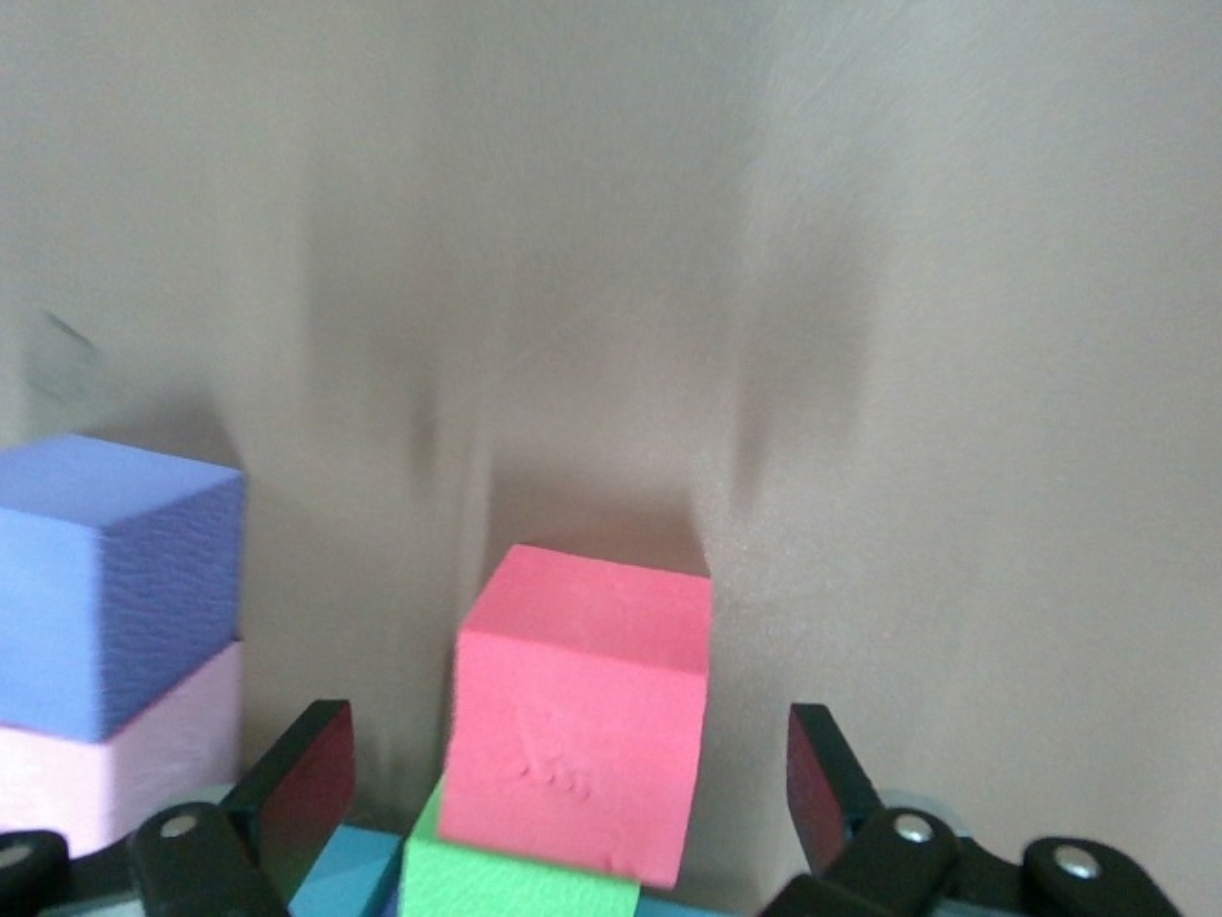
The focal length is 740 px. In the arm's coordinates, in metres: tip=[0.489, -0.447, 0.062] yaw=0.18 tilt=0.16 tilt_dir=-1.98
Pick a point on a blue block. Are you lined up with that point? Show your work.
Blue block: pixel (121, 535)
Where the gripper would land: (577, 719)
Offset right in the image ≈ -0.115 m
Offset up in the image ≈ 0.042 m
Image right, in the arm's axes = (cos(yaw), sin(yaw)) = (cos(0.18), sin(0.18)) = (0.984, 0.179)
Image up, in the arm's axes = (-sin(yaw), cos(yaw)) = (-0.179, 0.984)
Move = offset right · image right + offset up · image up = -0.115 · (0.984, 0.179) + 0.042 · (-0.179, 0.984) = (-0.121, 0.021) m
New position = tip + move = (0.489, -0.447) + (-0.121, 0.021) = (0.368, -0.426) m
Distance to move = √((-0.121)² + 0.021²) = 0.123 m
Lined up (within 0.02 m)? 0.123 ≥ 0.02, so no
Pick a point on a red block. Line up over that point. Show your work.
Red block: pixel (583, 654)
Where the gripper would land: (577, 719)
Offset right in the image ≈ 0.001 m
Offset up in the image ≈ 0.017 m
Image right, in the arm's axes = (cos(yaw), sin(yaw)) = (cos(0.18), sin(0.18)) = (0.984, 0.179)
Image up, in the arm's axes = (-sin(yaw), cos(yaw)) = (-0.179, 0.984)
Move = offset right · image right + offset up · image up = 0.001 · (0.984, 0.179) + 0.017 · (-0.179, 0.984) = (-0.002, 0.017) m
New position = tip + move = (0.489, -0.447) + (-0.002, 0.017) = (0.487, -0.430) m
Distance to move = √((-0.002)² + 0.017²) = 0.017 m
Lined up before moving (within 0.02 m)? 0.017 < 0.02, so yes
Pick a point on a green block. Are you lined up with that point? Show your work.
Green block: pixel (451, 879)
Where the gripper would land: (577, 719)
Offset right in the image ≈ -0.034 m
Offset up in the image ≈ -0.045 m
Image right, in the arm's axes = (cos(yaw), sin(yaw)) = (cos(0.18), sin(0.18)) = (0.984, 0.179)
Image up, in the arm's axes = (-sin(yaw), cos(yaw)) = (-0.179, 0.984)
Move = offset right · image right + offset up · image up = -0.034 · (0.984, 0.179) + (-0.045) · (-0.179, 0.984) = (-0.025, -0.050) m
New position = tip + move = (0.489, -0.447) + (-0.025, -0.050) = (0.464, -0.497) m
Distance to move = √((-0.025)² + (-0.050)²) = 0.056 m
Lined up (within 0.02 m)? 0.056 ≥ 0.02, so no
